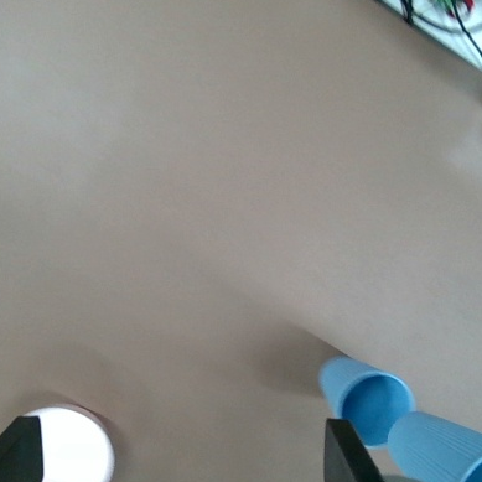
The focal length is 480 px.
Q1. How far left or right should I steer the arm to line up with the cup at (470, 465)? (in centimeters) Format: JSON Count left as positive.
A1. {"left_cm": -19.9}

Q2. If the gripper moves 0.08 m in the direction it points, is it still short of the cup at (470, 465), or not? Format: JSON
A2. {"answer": true}

